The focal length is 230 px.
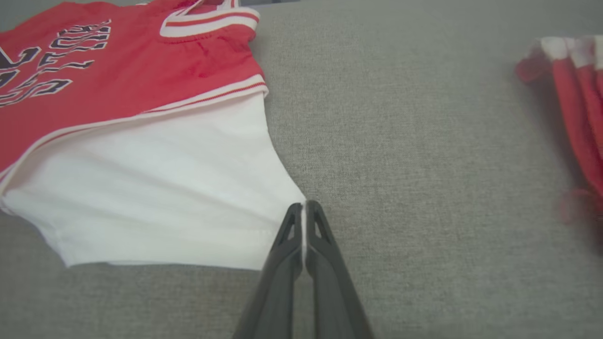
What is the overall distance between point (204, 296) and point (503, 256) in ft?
0.467

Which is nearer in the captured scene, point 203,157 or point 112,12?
point 203,157

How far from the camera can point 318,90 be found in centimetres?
15.5

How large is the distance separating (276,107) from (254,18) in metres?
0.072

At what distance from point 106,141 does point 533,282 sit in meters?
0.233

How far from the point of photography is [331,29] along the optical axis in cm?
18.7

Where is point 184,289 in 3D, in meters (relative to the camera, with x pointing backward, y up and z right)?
(-0.109, -0.048, -0.056)

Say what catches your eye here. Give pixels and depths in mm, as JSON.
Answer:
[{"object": "white sleeve", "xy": [165, 188], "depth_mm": 122}]

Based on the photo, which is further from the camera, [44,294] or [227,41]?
[227,41]

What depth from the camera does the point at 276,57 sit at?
173 mm

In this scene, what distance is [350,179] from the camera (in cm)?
12.7

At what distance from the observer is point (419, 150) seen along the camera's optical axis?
0.132m

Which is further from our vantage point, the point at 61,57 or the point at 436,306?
the point at 61,57

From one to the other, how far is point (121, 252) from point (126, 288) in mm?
18

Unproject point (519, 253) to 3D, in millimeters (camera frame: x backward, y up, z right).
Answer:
(-108, -32, 104)

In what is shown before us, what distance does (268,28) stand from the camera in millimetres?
193

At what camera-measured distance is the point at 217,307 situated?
10.5 centimetres

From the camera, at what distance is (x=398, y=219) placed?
117 mm
